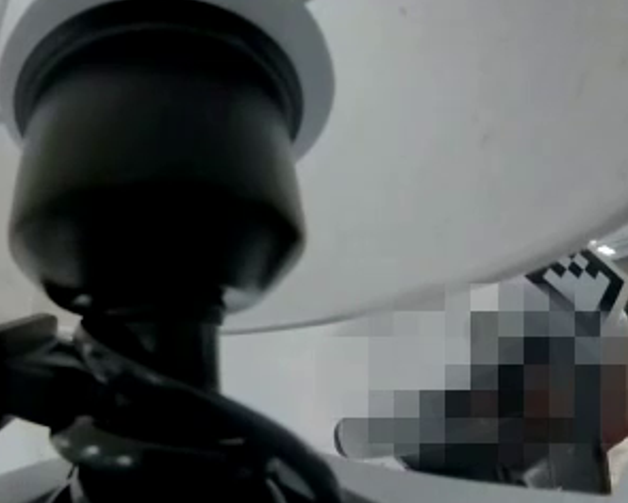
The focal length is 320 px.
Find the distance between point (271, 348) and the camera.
0.632 metres
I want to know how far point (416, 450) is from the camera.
0.173 metres
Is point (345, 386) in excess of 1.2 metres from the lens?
no
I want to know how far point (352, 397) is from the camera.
0.664 metres
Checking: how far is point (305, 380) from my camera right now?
0.644 metres
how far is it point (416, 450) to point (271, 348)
0.488 metres
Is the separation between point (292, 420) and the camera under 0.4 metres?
no
